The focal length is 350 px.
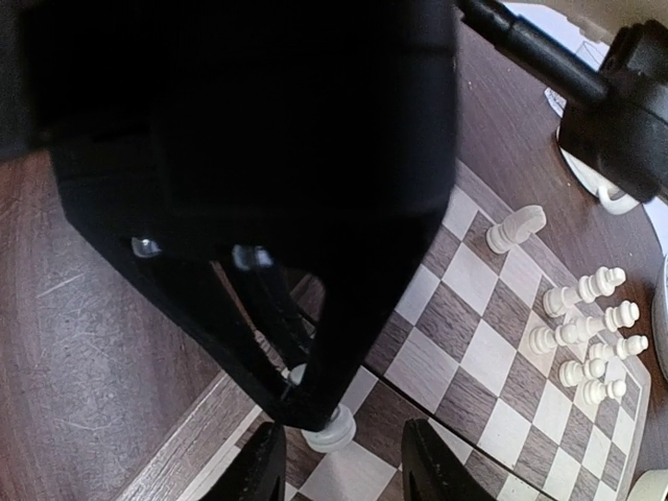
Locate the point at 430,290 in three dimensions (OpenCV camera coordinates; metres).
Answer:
(0.044, 0.021, 0.167)

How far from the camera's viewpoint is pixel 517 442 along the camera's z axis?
14.9 centimetres

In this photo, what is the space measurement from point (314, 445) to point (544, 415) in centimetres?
14.5

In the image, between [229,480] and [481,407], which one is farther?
[481,407]

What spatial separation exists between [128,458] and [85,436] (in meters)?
0.02

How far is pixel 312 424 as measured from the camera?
8.5 centimetres

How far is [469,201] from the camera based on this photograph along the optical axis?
0.663 ft

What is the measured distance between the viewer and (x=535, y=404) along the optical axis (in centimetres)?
16.2

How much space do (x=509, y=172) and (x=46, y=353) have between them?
336 mm

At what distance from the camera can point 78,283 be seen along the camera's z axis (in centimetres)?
13.6

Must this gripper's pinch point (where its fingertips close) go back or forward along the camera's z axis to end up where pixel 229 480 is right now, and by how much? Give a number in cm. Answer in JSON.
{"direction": "back", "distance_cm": 3.1}

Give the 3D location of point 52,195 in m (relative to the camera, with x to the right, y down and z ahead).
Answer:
(-0.152, -0.028, 0.144)

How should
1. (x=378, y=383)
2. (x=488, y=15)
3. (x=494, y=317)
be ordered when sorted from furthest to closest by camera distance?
(x=494, y=317) > (x=378, y=383) > (x=488, y=15)

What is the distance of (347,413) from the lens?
0.10m

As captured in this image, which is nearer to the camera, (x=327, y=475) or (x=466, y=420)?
(x=327, y=475)

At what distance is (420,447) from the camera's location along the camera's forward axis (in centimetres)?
7.8

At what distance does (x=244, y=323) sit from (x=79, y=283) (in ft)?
0.38

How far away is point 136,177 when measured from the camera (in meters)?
0.04

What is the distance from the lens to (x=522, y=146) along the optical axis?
29.7cm

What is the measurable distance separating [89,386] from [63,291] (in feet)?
0.15

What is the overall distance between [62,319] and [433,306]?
17.7 cm

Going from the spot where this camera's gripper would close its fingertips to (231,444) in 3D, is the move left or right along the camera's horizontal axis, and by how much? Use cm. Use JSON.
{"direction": "left", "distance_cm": 4.2}

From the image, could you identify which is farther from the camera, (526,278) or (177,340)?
(526,278)

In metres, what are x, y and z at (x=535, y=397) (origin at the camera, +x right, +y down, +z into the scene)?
(0.109, 0.083, 0.164)

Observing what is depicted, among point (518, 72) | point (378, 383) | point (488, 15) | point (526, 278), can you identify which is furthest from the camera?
point (518, 72)

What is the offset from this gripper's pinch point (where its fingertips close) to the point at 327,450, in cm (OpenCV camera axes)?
(-0.5, 0.5, 0.1)

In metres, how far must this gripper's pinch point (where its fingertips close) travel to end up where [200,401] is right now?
0.06
